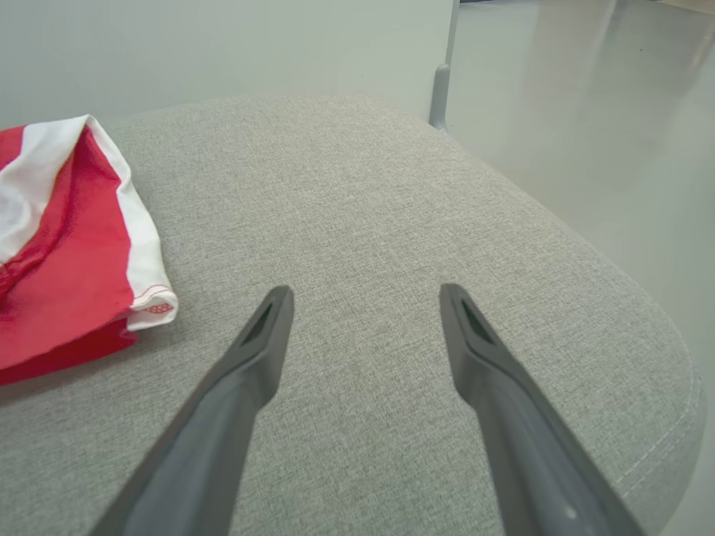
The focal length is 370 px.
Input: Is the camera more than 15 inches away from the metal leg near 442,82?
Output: Yes
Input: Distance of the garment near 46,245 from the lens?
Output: 194 millimetres
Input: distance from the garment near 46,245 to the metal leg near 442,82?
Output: 949 millimetres
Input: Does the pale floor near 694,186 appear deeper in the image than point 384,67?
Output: Yes
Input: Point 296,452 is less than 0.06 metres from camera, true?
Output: No
